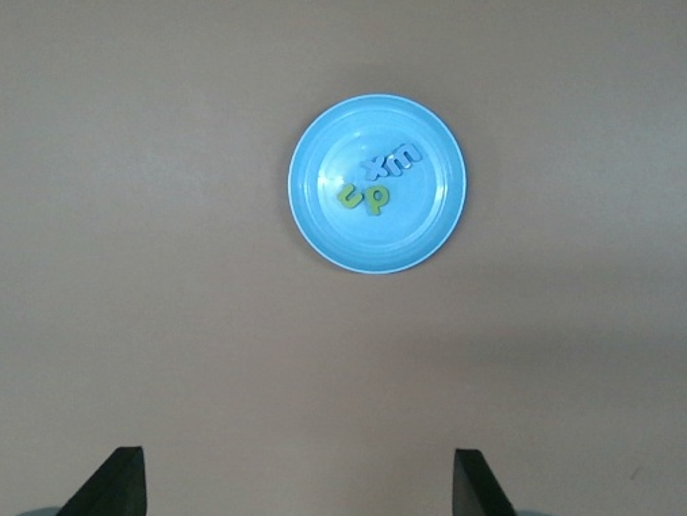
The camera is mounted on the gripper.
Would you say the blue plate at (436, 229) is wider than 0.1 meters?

Yes.

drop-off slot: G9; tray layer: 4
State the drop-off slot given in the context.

The drop-off slot is G9.

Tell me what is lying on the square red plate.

The plate is actually round and blue, and some small letters are lying on it.

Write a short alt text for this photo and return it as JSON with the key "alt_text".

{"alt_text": "A round dish holding small letter shapes on a plain beige surface, with dark gripper tips at the bottom edge"}

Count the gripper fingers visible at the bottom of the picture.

Two gripper fingers

